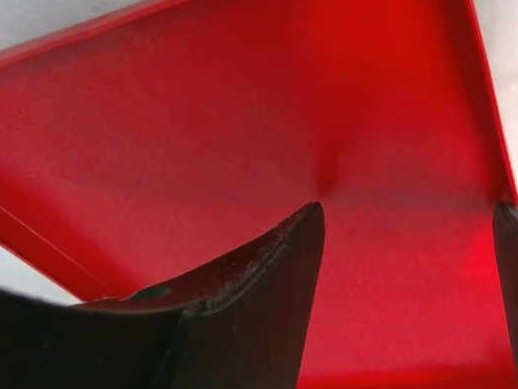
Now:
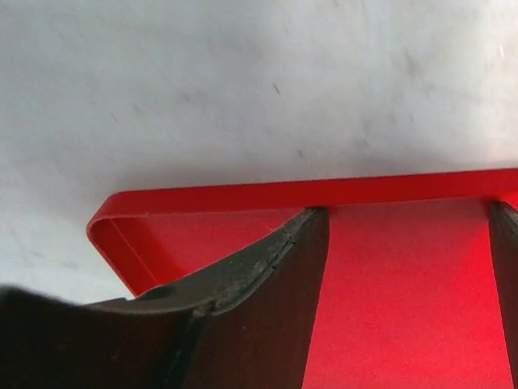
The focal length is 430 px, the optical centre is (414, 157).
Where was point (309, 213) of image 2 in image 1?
on the gripper
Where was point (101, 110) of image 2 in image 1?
out of view
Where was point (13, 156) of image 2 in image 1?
out of view
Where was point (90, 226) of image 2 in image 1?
out of view
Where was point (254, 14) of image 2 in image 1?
out of view
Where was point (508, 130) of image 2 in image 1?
out of view
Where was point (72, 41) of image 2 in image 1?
out of view
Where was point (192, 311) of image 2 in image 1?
on the gripper
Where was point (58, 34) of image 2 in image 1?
out of view
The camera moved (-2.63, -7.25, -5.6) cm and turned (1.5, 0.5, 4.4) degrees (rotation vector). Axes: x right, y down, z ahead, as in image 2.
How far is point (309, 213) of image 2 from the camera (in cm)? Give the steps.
Match in image 1: it moves with the camera, so can't triangulate
Depth by eye ≈ 13.0 cm
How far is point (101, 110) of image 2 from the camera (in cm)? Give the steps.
Match in image 1: out of view, so can't triangulate
Depth by eye ≈ 12.6 cm
